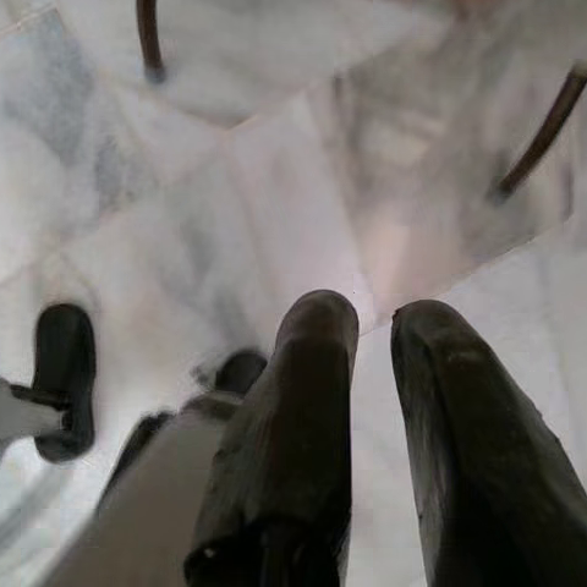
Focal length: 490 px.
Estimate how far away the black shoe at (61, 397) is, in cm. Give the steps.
True size ≈ 19.3 cm
Endpoints: (59, 461), (64, 305)
Apparent size = √((64 - 59)² + (461 - 305)²) = 156 px
Distance = focal length · true size / apparent size = 490 · 19.3 / 156 = 60.6 cm
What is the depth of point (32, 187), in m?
0.606
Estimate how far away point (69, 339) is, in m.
0.595
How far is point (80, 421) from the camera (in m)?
0.594
